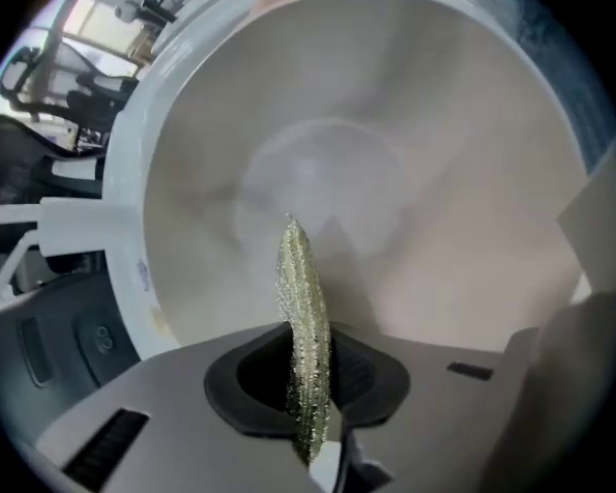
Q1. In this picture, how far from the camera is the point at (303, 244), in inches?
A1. 3.9 inches

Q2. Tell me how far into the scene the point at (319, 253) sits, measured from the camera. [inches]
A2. 6.5 inches

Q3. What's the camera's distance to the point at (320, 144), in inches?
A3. 5.7 inches

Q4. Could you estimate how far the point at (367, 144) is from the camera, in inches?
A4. 5.7 inches

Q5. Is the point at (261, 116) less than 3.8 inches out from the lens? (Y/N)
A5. N

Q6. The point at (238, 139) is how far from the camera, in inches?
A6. 5.4 inches

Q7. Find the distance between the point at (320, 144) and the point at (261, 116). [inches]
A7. 2.6 inches

